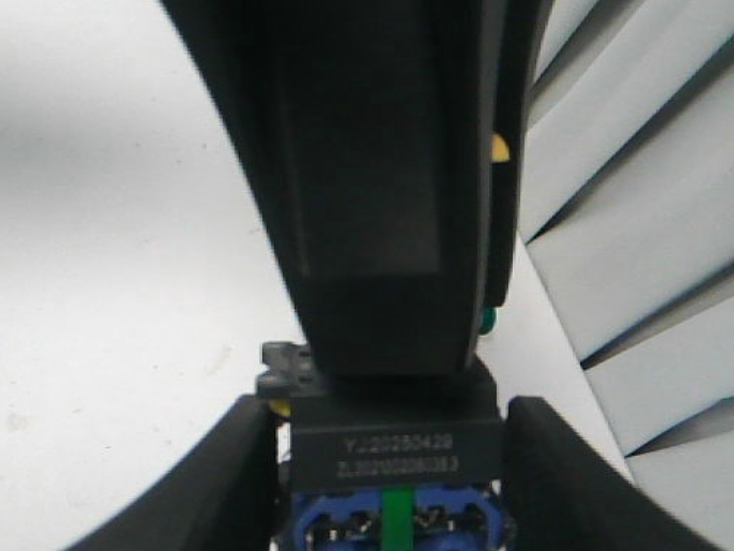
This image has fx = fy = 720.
**Tell me how much more distant the point at x=120, y=0 is than the point at x=500, y=97.**
48.5 cm

**At what distance from the camera does the point at x=597, y=337 appear?**
60.8 cm

**Camera distance of the point at x=144, y=289?**
49.1 cm

**Tell which is farther away: the point at x=342, y=158 or the point at x=408, y=440.**
the point at x=408, y=440

**Between the point at x=120, y=0 and the point at x=597, y=337, what's the distance?**
48.1 cm

